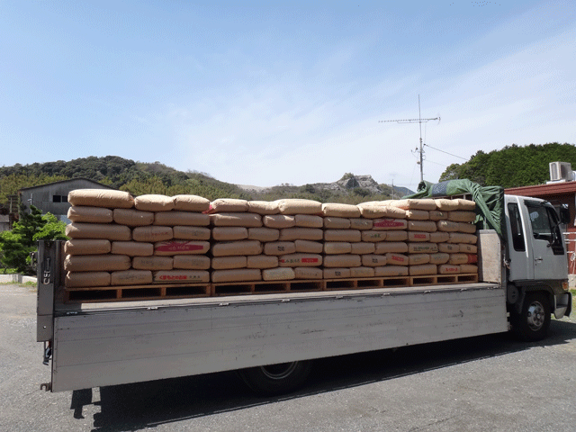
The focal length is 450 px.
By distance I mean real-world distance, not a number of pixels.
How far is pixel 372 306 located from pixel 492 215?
111 inches

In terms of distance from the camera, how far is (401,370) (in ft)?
20.0

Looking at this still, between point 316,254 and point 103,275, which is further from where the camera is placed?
point 316,254

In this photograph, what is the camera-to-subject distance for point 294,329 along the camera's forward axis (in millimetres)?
4898

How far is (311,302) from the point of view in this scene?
16.6 ft

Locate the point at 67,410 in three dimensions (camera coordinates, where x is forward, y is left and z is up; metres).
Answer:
(4.68, 2.30, -2.03)

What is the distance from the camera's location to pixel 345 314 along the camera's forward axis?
525 cm

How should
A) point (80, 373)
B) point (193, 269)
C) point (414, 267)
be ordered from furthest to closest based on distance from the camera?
point (414, 267) → point (193, 269) → point (80, 373)

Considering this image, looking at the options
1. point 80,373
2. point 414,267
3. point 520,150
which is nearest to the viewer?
point 80,373

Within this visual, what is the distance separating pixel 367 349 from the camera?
212 inches

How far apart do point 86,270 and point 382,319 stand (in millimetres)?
3418

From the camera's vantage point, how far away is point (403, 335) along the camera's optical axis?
5.69 metres

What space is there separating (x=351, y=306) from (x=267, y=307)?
1.10m

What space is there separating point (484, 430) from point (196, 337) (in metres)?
2.82

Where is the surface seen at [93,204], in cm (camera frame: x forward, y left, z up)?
(455, 198, 11)

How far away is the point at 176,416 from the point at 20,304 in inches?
410

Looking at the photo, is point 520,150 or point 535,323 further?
point 520,150

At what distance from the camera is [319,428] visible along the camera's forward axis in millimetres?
4121

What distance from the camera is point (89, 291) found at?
15.4 feet

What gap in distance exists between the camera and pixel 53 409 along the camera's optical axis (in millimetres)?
4730

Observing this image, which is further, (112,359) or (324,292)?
(324,292)

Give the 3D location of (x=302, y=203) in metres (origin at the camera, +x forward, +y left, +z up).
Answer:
(5.56, -0.18, 0.15)

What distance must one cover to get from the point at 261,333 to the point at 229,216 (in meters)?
1.35
